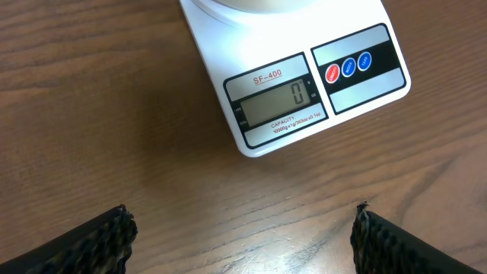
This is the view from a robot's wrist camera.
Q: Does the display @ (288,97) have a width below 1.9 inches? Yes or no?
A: Yes.
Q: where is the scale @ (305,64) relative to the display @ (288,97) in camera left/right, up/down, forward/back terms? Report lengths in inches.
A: 1 to the right, then 1 up, then 0 forward
